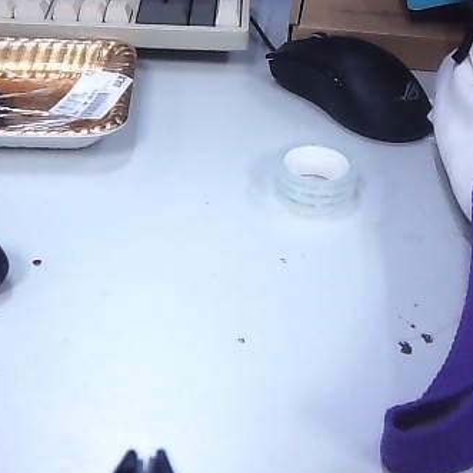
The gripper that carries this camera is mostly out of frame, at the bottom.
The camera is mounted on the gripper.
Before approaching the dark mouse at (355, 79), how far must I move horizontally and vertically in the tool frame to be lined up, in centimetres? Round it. 10 centimetres right and 7 centimetres down
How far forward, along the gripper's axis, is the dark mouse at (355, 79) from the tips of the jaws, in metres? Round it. ~0.33 metres
